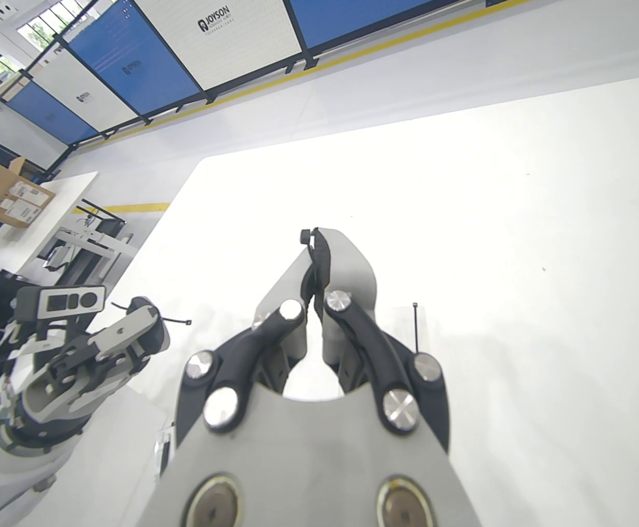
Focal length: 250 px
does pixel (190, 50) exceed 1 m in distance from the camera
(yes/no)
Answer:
Yes
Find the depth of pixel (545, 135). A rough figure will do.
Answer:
~0.3 m
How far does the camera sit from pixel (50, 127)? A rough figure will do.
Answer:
~2.9 m
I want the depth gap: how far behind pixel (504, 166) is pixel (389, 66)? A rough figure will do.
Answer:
~1.2 m
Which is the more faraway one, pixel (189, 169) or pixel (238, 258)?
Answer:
Pixel (189, 169)
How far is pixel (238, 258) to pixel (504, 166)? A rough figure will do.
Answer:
~0.4 m
